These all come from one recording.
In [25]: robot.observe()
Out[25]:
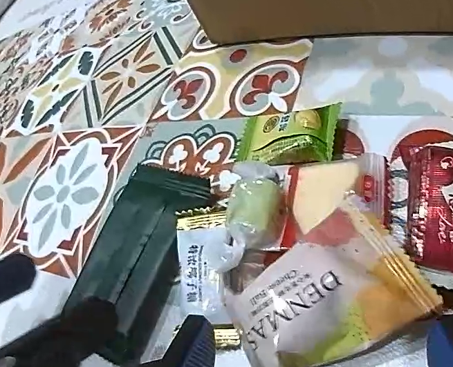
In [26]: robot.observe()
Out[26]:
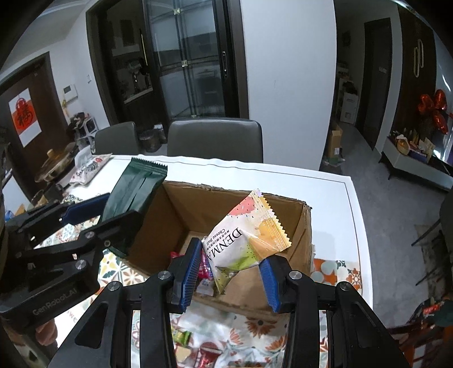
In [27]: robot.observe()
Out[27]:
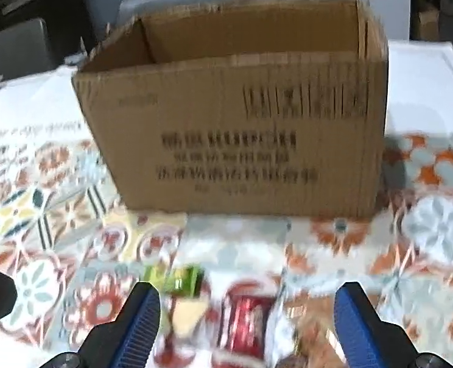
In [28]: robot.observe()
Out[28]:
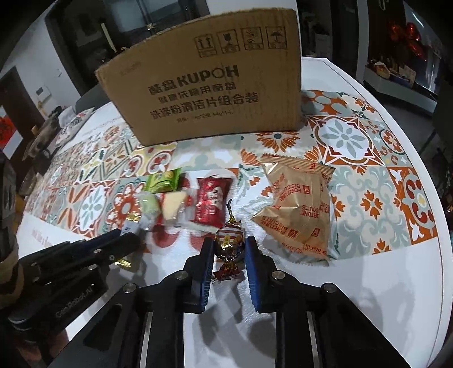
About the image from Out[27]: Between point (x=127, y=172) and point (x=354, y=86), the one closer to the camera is point (x=354, y=86).
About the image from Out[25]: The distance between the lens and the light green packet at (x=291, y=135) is 17.6 cm.
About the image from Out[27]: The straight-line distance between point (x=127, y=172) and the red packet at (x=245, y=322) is 16.3 cm.
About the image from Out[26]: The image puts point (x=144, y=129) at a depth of 215.3 cm.
